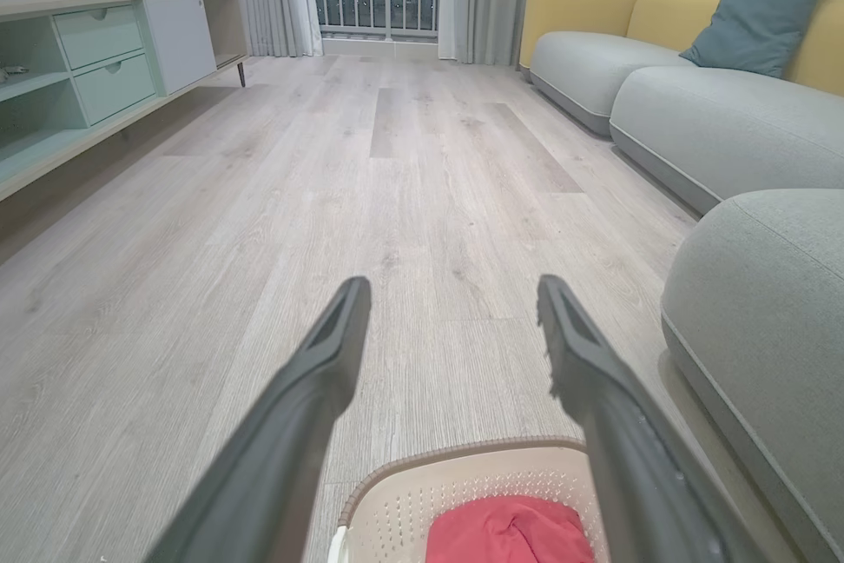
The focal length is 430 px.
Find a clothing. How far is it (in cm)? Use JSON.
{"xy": [505, 529], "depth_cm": 45.3}
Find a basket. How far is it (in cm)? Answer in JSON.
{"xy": [532, 466], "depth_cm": 47.0}
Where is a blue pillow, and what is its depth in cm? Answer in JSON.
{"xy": [752, 36], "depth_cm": 158.3}
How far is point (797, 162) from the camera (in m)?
0.938
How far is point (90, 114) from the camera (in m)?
1.100
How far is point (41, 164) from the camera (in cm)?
93.3
